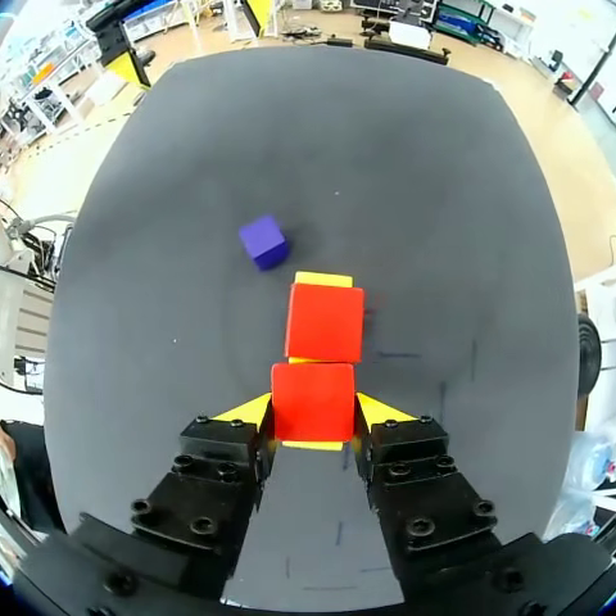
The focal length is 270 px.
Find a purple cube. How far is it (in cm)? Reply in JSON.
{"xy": [262, 238], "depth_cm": 21.1}
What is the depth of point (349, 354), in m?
0.104
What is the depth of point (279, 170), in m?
0.261
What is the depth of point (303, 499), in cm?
18.7
